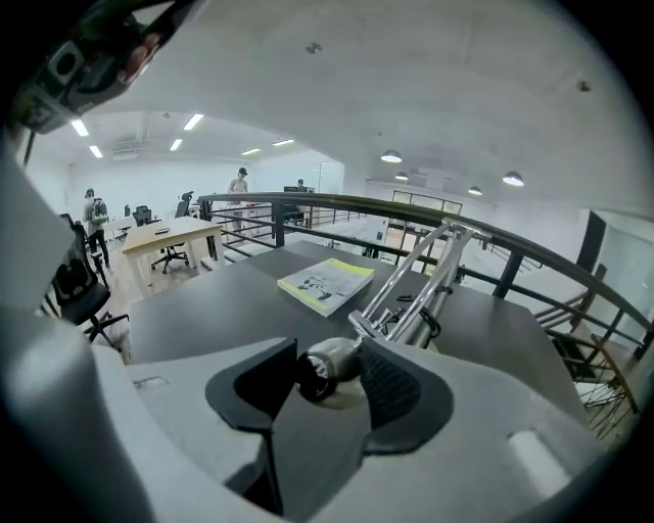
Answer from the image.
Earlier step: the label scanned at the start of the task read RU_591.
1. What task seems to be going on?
Handling a metal stand-like object at a table
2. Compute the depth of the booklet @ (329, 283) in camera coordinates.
46.2 cm
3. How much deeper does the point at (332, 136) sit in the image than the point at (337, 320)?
302.2 cm
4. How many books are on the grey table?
One book
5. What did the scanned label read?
The scanned label read RU_591.
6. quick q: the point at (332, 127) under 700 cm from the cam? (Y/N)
Y
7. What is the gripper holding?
It is holding a shiny metal object with long thin rods.
